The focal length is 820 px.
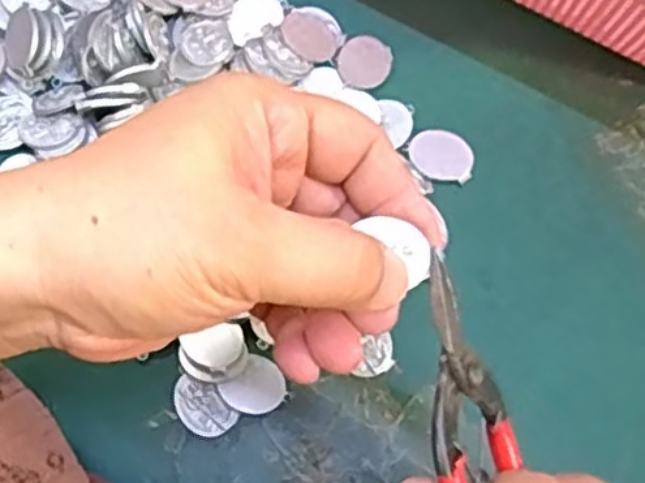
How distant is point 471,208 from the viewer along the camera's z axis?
327 mm

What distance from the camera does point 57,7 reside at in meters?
0.327

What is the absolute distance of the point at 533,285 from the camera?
32.1 cm

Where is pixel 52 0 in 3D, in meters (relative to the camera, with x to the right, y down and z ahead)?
(-0.111, -0.099, 0.328)

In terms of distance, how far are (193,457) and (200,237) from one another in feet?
0.438

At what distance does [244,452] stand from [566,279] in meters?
0.138

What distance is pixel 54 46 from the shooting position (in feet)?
1.038

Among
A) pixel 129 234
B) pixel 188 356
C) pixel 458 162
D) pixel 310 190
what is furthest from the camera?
pixel 458 162

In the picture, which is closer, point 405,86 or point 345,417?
point 345,417

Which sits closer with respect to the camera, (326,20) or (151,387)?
(151,387)

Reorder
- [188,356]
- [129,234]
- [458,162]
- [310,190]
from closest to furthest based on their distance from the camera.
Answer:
[129,234]
[310,190]
[188,356]
[458,162]

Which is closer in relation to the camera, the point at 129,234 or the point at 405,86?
the point at 129,234

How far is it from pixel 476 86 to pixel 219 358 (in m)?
0.154

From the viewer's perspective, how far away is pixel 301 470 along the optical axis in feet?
0.965

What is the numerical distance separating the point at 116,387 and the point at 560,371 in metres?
0.164

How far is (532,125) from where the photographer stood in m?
0.341

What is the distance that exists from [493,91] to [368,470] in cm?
16.1

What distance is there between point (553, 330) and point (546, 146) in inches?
2.94

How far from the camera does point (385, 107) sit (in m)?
0.334

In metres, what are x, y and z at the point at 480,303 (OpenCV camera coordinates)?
(0.059, 0.024, 0.319)

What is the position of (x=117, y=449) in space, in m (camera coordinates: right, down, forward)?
(-0.074, 0.076, 0.293)

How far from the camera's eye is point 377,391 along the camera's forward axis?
0.304 m

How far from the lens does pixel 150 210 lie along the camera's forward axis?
18.8cm
